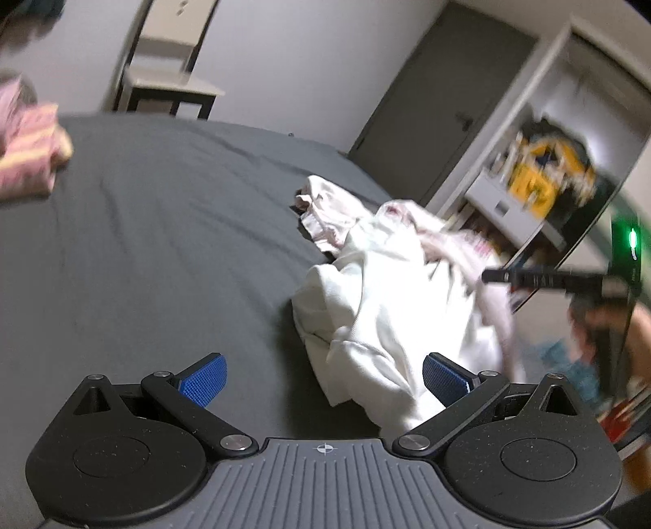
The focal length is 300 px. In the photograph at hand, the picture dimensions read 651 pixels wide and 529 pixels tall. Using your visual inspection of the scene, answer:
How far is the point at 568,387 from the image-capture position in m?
0.075

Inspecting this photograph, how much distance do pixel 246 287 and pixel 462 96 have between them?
2.669m

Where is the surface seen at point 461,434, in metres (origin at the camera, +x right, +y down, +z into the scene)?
(0.035, 0.038, 0.066)

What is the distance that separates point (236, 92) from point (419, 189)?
5.467 ft

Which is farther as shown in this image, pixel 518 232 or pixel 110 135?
pixel 518 232

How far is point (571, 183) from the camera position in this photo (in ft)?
4.612

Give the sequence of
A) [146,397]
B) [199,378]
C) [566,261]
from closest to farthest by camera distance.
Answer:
[146,397]
[199,378]
[566,261]

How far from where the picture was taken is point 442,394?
0.116 m

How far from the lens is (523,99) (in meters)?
1.326

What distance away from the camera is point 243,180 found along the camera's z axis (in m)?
0.387

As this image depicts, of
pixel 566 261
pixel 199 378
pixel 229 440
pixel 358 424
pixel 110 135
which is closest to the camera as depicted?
pixel 229 440

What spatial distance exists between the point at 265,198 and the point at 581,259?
1933mm

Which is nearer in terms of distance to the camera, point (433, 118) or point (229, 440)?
point (229, 440)

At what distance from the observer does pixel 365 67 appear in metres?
2.012

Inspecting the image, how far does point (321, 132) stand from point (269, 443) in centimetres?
257.7

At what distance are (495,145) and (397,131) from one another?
1.073 metres

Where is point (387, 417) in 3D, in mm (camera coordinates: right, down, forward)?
(41, 83, 178)

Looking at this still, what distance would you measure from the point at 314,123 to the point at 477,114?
134.0cm

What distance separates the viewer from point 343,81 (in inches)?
78.85

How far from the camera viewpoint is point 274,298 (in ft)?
0.876

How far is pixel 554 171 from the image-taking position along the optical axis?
147.1 centimetres

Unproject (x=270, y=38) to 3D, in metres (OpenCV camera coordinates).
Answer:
(-0.314, -1.461, 1.361)

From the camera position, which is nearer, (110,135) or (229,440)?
(229,440)
